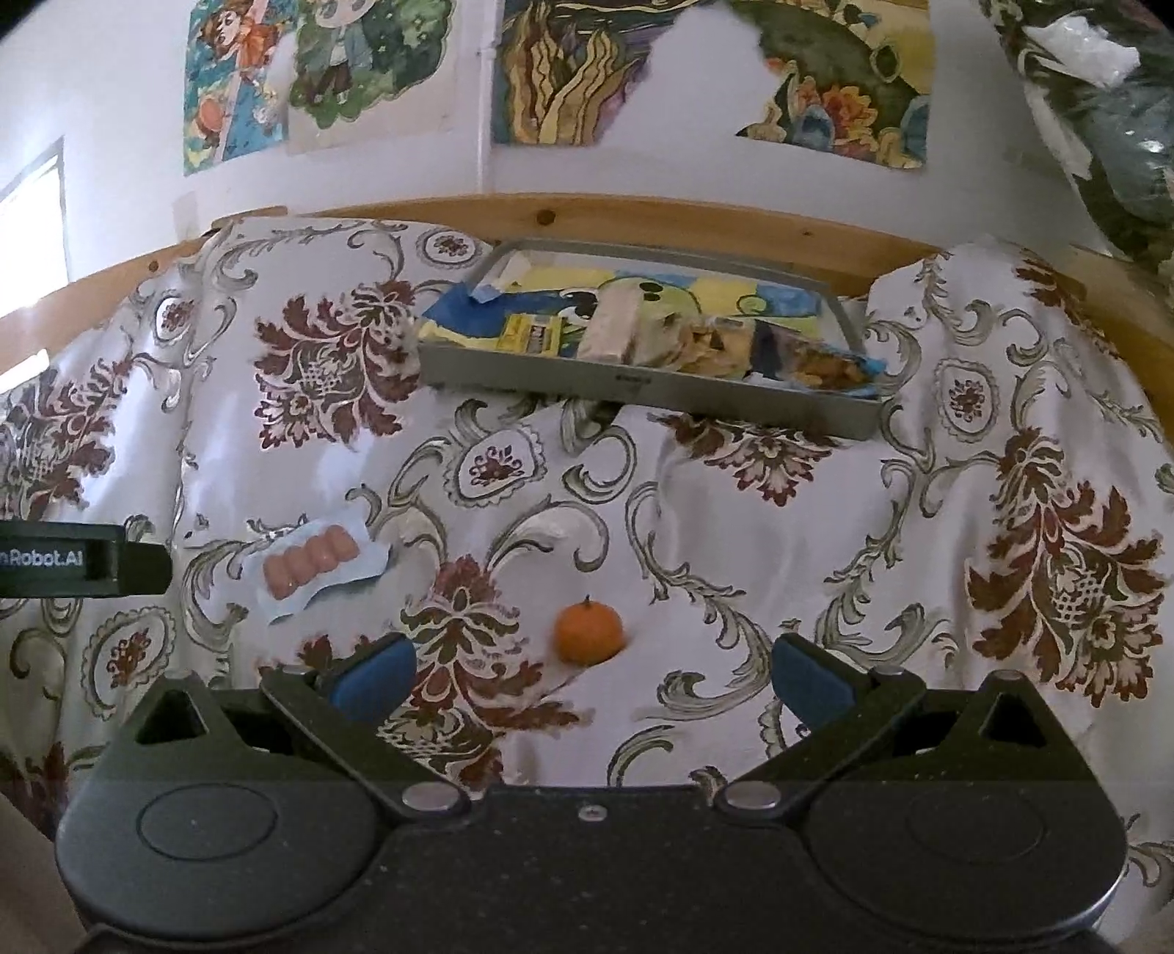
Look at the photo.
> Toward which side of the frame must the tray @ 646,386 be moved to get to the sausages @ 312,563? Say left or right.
left
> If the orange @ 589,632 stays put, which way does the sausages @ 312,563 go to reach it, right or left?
right
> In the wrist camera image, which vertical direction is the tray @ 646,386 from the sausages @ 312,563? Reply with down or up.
up
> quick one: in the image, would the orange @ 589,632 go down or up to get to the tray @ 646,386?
up
